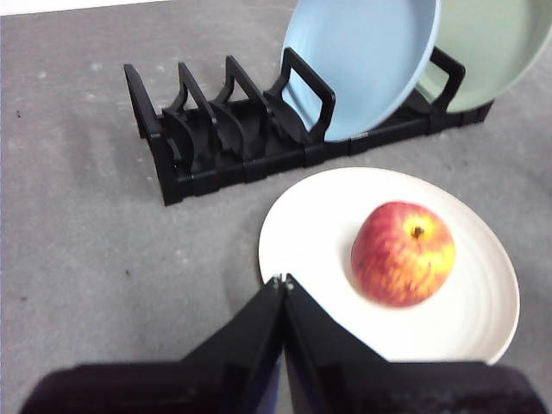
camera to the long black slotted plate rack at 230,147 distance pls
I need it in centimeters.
About 40 cm.
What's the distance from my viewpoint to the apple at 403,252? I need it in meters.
Estimated at 0.27 m.
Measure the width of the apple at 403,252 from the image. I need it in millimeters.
Something like 68 mm.
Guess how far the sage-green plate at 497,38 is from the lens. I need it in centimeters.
I'd estimate 44 cm.
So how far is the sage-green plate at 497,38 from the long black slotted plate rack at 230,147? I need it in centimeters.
It's about 32 cm.
